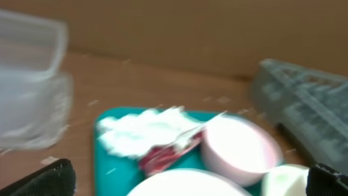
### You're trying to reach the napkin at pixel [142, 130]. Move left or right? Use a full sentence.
The side of the gripper that the napkin at pixel [142, 130] is on is the left.

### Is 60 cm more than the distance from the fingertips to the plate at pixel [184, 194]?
Yes.

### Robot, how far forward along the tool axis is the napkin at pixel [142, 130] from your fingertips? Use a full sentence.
The approach depth from the fingertips to the napkin at pixel [142, 130] is about 21.3 cm.

